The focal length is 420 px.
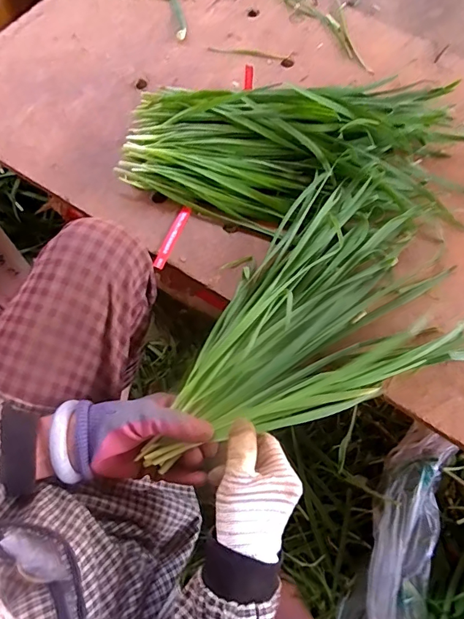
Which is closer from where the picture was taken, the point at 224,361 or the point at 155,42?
the point at 224,361

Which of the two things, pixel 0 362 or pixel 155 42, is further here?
pixel 155 42

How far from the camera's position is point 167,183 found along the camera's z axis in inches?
20.16

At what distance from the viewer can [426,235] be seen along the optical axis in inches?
19.91

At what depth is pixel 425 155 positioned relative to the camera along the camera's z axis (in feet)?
1.810

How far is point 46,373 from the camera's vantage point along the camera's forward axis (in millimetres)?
391

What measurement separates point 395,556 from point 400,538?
0.022 m

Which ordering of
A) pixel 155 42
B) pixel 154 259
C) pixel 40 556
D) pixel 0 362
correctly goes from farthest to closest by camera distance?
1. pixel 155 42
2. pixel 154 259
3. pixel 0 362
4. pixel 40 556

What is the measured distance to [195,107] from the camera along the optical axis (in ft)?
1.655

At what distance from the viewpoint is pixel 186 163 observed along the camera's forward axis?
1.672ft

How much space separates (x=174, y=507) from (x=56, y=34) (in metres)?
0.660

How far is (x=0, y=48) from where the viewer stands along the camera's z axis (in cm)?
62.0

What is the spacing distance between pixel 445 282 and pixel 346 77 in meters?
0.331

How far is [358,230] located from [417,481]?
1.031ft

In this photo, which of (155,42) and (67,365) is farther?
(155,42)

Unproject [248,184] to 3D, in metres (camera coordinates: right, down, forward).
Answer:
(0.020, -0.149, 0.513)

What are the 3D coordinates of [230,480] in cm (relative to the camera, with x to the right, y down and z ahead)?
(-0.2, 13.9, 33.5)

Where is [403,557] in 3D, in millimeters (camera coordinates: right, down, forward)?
(204, 295, 484)

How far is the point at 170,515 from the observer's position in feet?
1.408

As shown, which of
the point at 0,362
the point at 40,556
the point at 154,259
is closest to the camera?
the point at 40,556

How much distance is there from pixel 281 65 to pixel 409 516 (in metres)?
0.623

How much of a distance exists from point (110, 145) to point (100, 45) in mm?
187

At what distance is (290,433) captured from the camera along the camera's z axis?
0.647 metres
